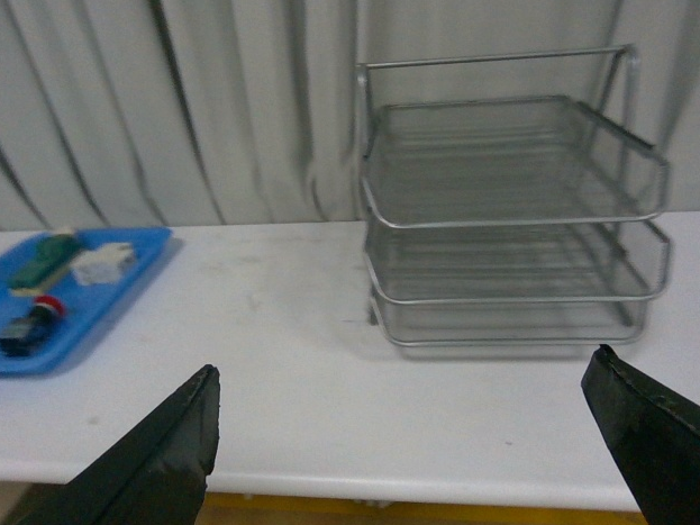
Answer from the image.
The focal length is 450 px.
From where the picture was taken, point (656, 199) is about 15 inches away.
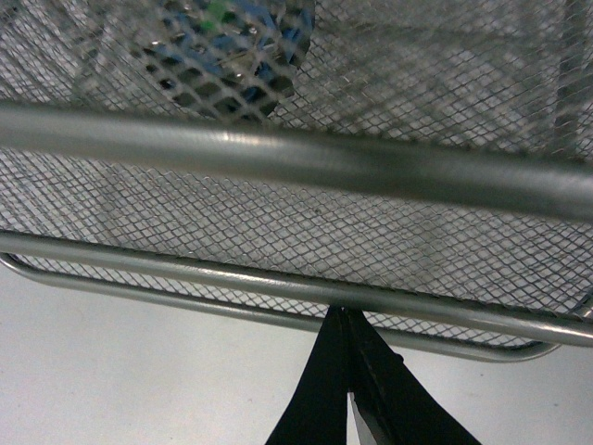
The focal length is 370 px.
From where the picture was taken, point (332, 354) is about 3 inches away.
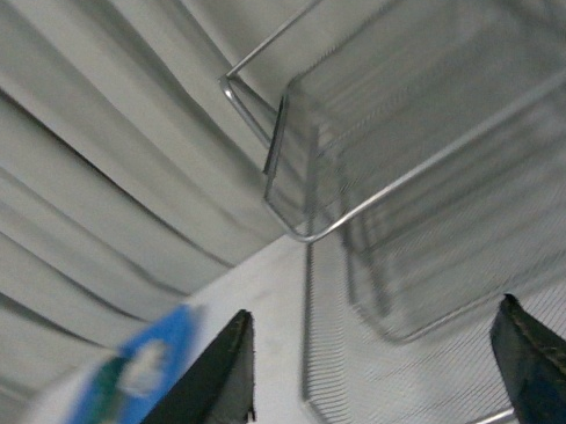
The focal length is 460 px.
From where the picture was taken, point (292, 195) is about 17 inches away.
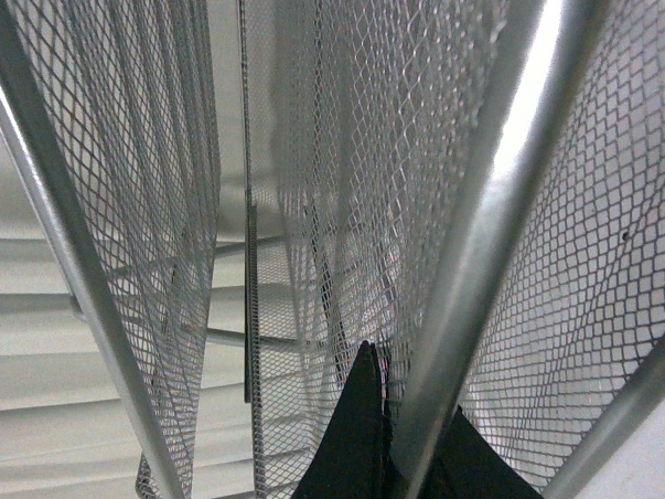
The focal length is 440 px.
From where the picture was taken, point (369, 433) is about 3 inches away.
